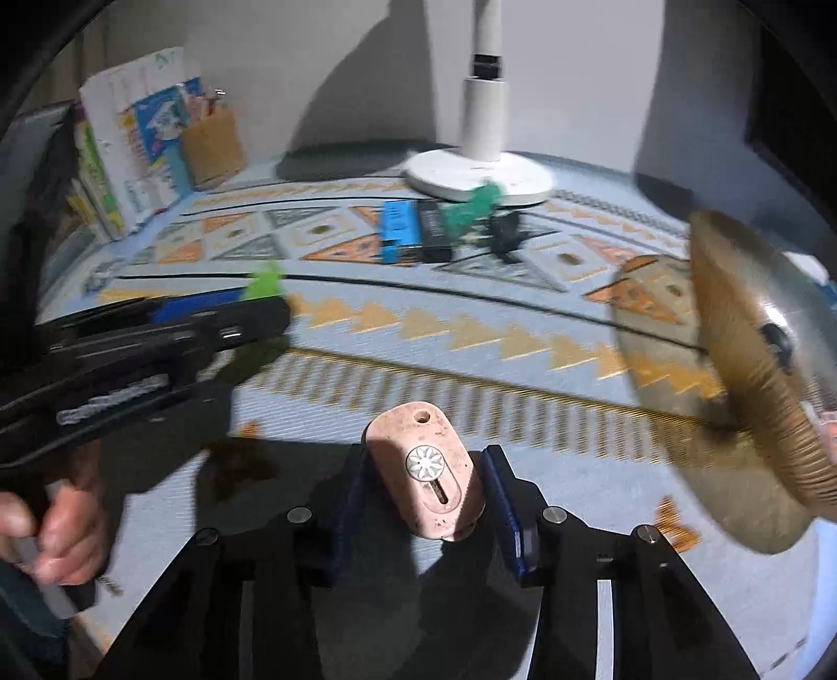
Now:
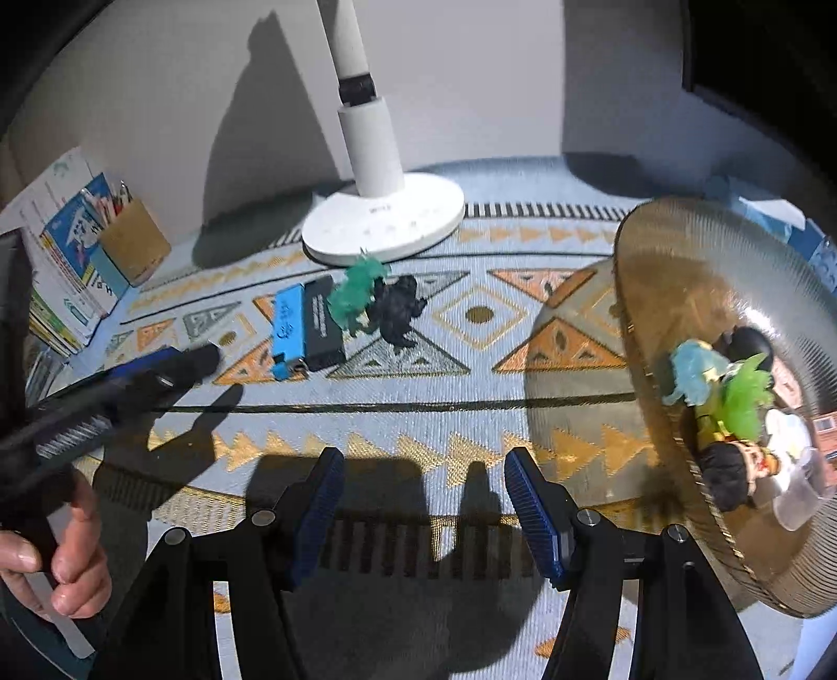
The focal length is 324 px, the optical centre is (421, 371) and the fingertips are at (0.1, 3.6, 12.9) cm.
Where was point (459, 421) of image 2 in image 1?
[559, 323]
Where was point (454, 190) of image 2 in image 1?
[545, 173]
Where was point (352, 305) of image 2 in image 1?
[475, 216]
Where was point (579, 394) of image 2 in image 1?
[649, 332]
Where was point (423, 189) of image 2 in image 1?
[519, 165]
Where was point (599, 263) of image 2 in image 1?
[659, 256]
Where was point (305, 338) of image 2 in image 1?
[419, 233]
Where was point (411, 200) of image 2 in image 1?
[509, 169]
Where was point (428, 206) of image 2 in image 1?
[526, 176]
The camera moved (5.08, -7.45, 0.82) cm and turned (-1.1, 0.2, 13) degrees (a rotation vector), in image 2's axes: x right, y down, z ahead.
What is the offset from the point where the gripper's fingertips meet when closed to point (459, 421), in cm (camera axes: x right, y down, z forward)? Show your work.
Same point in image 1: (559, 323)
Lens distortion: small
With the camera's turn undone = (559, 323) rotated by (1.1, -0.2, -13) degrees = (543, 287)
Parallax in y = 287 − 421 = -134 px
Pixels from centre = 287 − 371 = -84 px
Depth = (focal length × move down − pixels from centre × move ahead) / parallax = (324 × (-7.45) − (-84) × 0.82) / (-134) = (-2413.8 − (-68.88)) / (-134) = -2344.92 / (-134) = 17.5 cm
Right of the camera = (x − centre x) × depth / focal length = (459 − 421) × 17.5 / 324 = 2.1 cm
Down from the camera = (y − centre y) × depth / focal length = (421 − 371) × 17.5 / 324 = 2.7 cm
Offset = (right, down, depth) − fingertips = (2.1, 2.7, 17.5) − (0.1, 3.6, 12.9) = (2.0, -0.9, 4.6) cm
Would the fingertips close on that exact spot? no
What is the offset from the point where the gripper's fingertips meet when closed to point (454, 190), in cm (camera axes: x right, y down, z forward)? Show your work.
Same point in image 1: (545, 173)
Lens distortion: too large to triangulate
Depth ≈ 27.3 cm
Right of the camera ≈ 3.2 cm
Down from the camera ≈ -17.2 cm
Offset = (right, down, depth) − fingertips = (3.2, -17.2, 27.3) − (0.1, 3.6, 12.9) = (3.1, -20.8, 14.4) cm
Would the fingertips close on that exact spot? no
